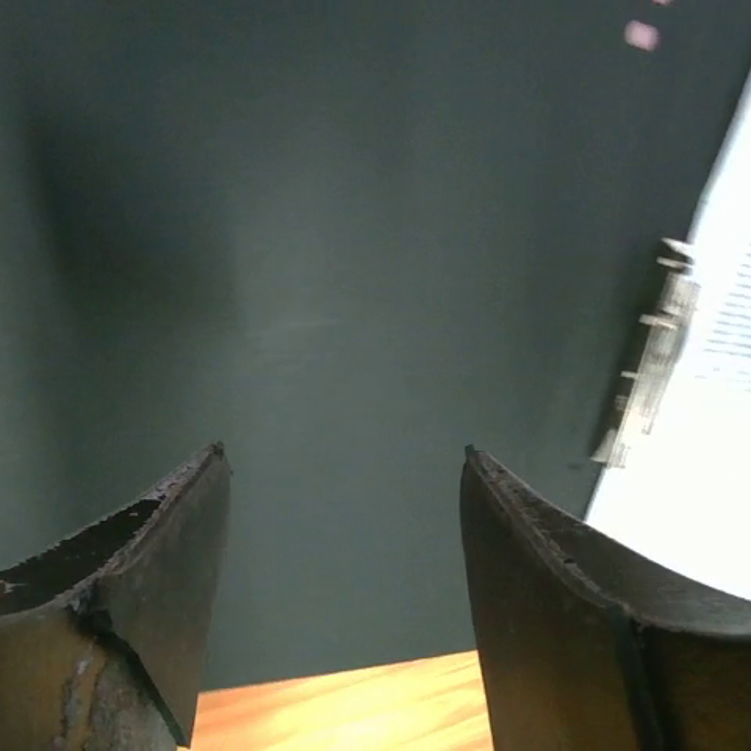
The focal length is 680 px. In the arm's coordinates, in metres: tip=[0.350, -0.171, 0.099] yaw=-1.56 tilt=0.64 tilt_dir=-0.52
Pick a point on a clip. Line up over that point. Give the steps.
Clip: pixel (662, 324)
Going straight down, the gripper lands at: (252, 347)
Offset right in the picture ≈ 0.177 m
Offset up in the picture ≈ -0.007 m (measured parallel to the ground, though from here the point appears above the landing spot)
Picture right, in the arm's axes = (cos(yaw), sin(yaw)) = (cos(-1.56), sin(-1.56)) = (0.011, -1.000)
Picture up, in the arm's axes = (-sin(yaw), cos(yaw)) = (1.000, 0.011)
Move = offset right · picture right + offset up · picture up = 0.177 · (0.011, -1.000) + (-0.007) · (1.000, 0.011) = (-0.005, -0.177) m
New position = tip + move = (0.350, -0.171) + (-0.005, -0.177) = (0.345, -0.348) m
Length of the move = √((-0.005)² + (-0.177)²) = 0.177 m
Lined up already (within 0.02 m)? 0.177 ≥ 0.02, so no
